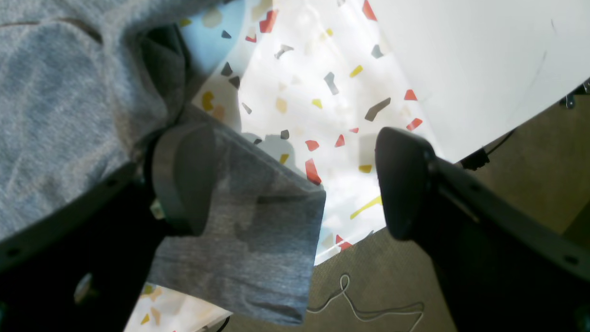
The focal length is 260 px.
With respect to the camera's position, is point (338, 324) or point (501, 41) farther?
point (338, 324)

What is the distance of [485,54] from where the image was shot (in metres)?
0.174

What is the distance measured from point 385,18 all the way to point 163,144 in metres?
0.161

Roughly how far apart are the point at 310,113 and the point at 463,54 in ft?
0.357

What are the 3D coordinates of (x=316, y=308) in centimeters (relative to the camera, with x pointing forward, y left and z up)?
(109.9, -9.0, -60.4)

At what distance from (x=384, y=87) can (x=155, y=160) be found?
0.149m

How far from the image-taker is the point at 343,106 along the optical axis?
6.98 inches

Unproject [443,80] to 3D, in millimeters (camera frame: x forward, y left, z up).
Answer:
(177, -100, 58)

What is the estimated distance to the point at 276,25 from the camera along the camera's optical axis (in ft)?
0.550

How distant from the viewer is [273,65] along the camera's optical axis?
173mm

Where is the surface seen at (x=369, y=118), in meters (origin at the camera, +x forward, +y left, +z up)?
(0.177, -0.050, 0.032)

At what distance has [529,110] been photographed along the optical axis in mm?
183

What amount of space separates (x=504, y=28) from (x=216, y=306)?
28.6cm

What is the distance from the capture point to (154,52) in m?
0.129

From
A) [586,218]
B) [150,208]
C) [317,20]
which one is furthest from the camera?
[586,218]

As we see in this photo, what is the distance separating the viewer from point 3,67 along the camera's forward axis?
16.4cm

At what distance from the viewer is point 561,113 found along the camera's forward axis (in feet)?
3.218

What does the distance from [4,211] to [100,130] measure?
0.071 meters

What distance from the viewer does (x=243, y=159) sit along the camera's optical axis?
7.07 inches

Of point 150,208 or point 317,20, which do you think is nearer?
point 150,208

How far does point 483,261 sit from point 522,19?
7.65 inches

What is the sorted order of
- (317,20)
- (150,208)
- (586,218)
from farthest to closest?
(586,218) > (317,20) > (150,208)

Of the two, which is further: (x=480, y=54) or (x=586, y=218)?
(x=586, y=218)
